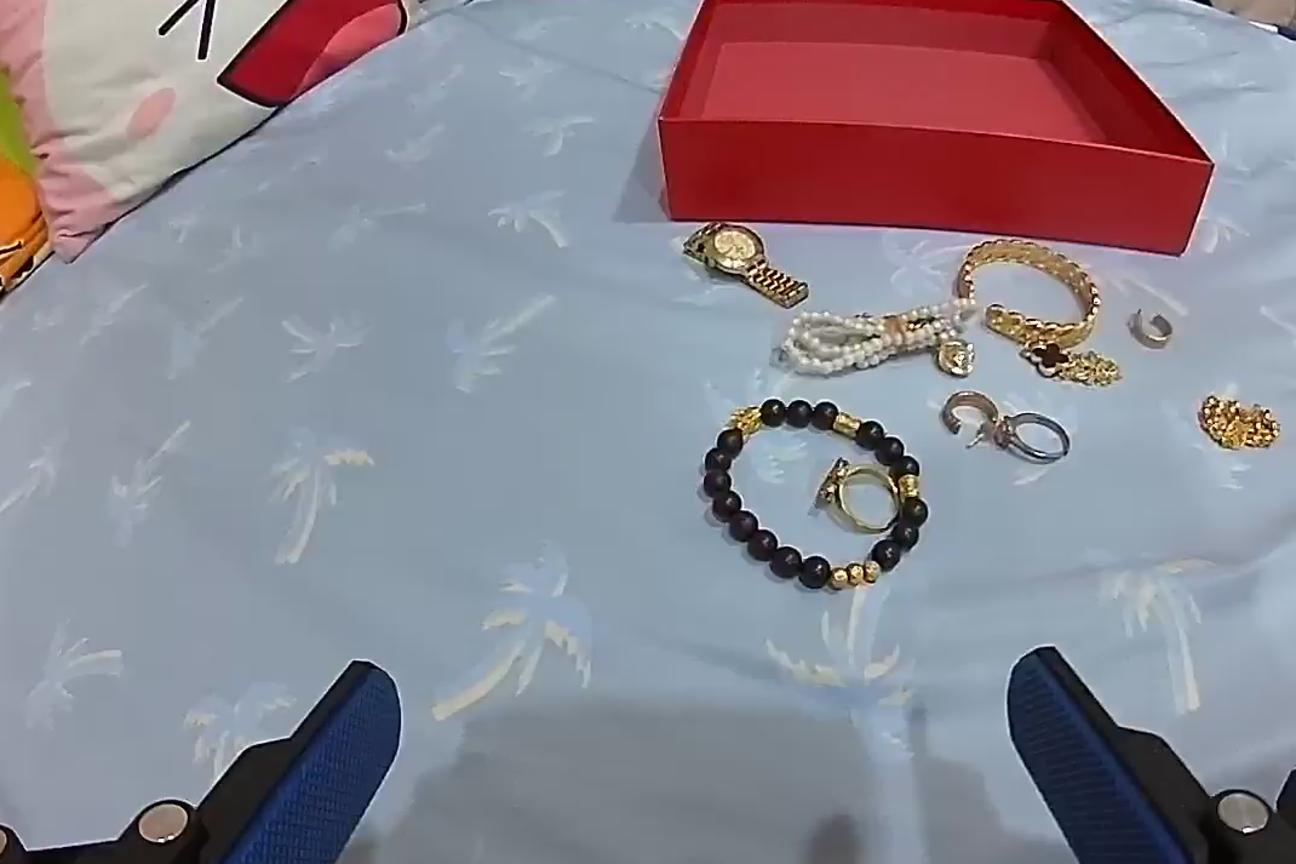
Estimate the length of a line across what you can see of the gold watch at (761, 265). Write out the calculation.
Actual size: about 4.8 cm
Opposite edges: (697, 231), (807, 290)
Size in the image = sqrt((807 - 697)^2 + (290 - 231)^2) = 125 px
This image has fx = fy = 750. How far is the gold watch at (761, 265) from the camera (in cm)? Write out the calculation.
Distance = focal length * actual size / size in the image = 750 * 4.8 / 125 = 28.8 cm
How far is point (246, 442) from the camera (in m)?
0.241
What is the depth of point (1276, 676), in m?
0.153
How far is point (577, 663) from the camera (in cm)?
18.1
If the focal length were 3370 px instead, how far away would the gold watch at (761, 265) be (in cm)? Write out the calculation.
Distance = focal length * actual size / size in the image = 3370 * 4.8 / 125 = 129.4 cm
